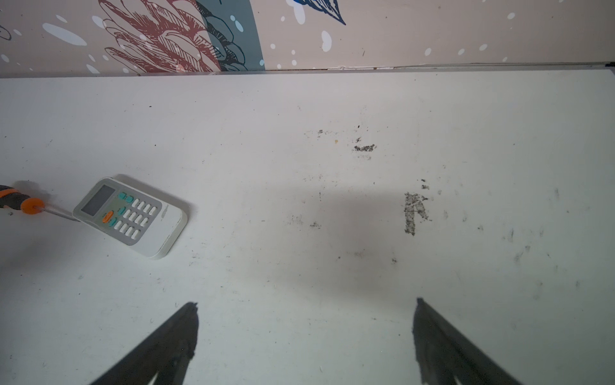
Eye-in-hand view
1. Say whether the keypad remote at pixel x=130, y=217 is less than 44 centimetres from the pincer tips. Answer yes or no.
Yes
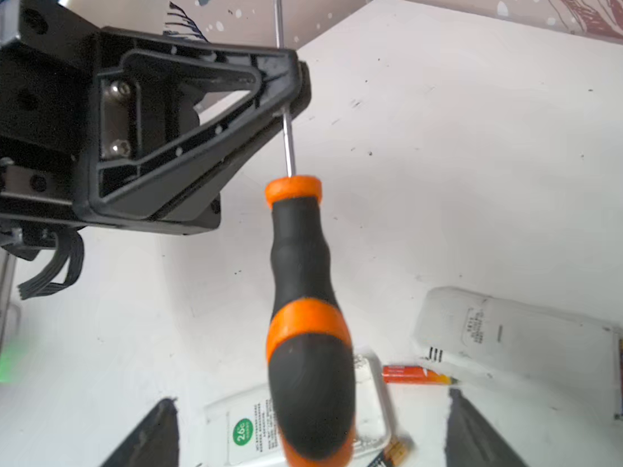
2. Say whether the orange battery at pixel x=417, y=374 is less than 8 centimetres from the pincer tips. Answer yes or no.
No
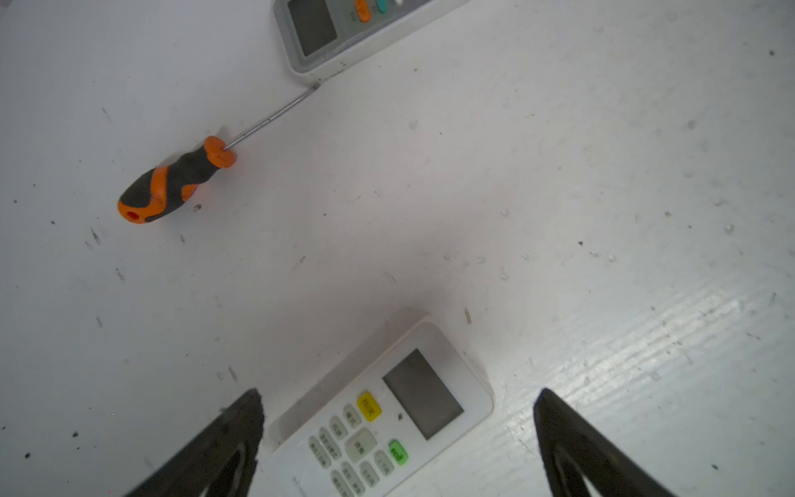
3. Say whether the white remote control at pixel x=383, y=425 is less than 5 centimetres from the pincer tips. Answer yes or no.
No
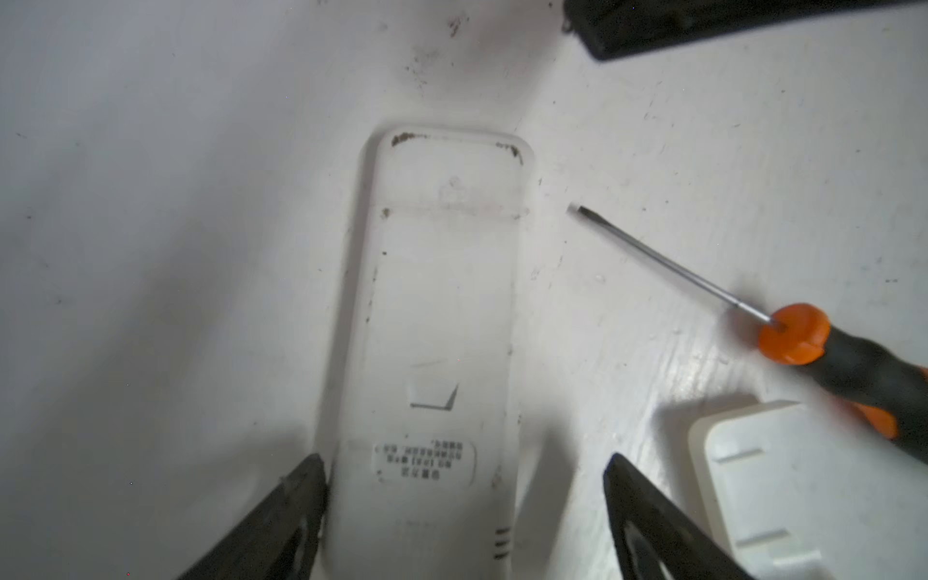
4. Say whether the white remote control at pixel x=431, y=322 is less than 6 centimetres from the pincer tips. Answer yes or no.
Yes
